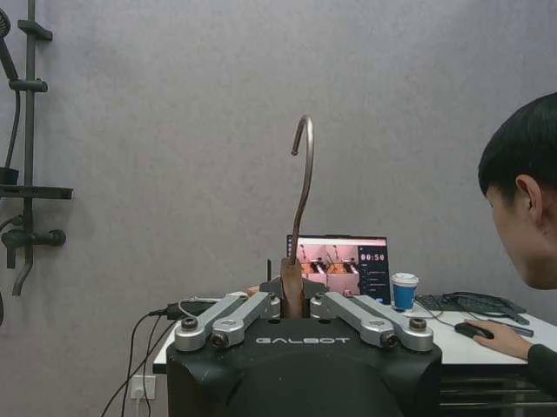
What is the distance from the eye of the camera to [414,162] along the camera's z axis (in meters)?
1.094

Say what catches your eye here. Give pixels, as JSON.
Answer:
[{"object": "metal hook", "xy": [300, 200]}]

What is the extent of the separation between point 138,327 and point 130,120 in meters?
0.719

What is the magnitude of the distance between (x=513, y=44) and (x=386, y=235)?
0.878m

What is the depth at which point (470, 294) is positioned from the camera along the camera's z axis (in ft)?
3.553

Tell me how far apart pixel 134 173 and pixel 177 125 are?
221 mm

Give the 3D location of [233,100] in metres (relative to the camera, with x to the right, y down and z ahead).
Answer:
(-0.152, -0.377, 1.043)

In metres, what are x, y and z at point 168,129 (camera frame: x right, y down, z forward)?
(-0.376, -0.271, 1.032)

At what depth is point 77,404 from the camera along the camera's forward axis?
1.035 meters

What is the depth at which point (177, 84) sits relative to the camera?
1.031 meters

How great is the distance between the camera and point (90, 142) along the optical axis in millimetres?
1018

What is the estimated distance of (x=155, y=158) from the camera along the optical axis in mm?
1031

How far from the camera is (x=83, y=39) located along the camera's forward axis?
1.010 metres

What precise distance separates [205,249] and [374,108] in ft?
2.585

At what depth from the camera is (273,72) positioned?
1052 millimetres
